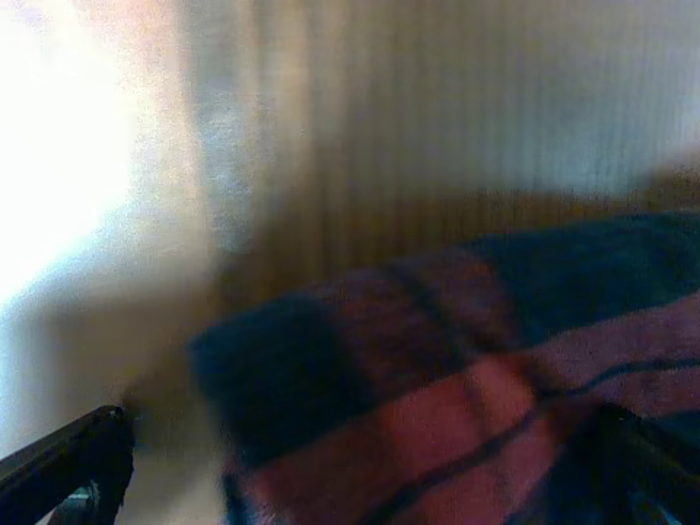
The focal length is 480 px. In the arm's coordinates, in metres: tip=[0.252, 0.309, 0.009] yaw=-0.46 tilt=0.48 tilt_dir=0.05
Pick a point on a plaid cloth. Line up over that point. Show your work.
Plaid cloth: pixel (493, 394)
Where the gripper would land: (346, 431)
Offset right in the picture: about 0.017 m
Offset up in the picture: about 0.016 m
Picture right, in the arm's axes = (cos(yaw), sin(yaw)) = (cos(-0.46), sin(-0.46)) = (0.896, -0.444)
Picture up, in the arm's axes = (-sin(yaw), cos(yaw)) = (0.444, 0.896)
Move = offset right * picture right + offset up * picture up = 0.017 * (0.896, -0.444) + 0.016 * (0.444, 0.896) = (0.022, 0.007) m
Target = tip + move = (0.252, 0.309) + (0.022, 0.007) = (0.274, 0.316) m
Length of the move = sqrt(0.022^2 + 0.007^2) = 0.023 m
Already lined up (within 0.02 m)? 0.023 >= 0.02, so no
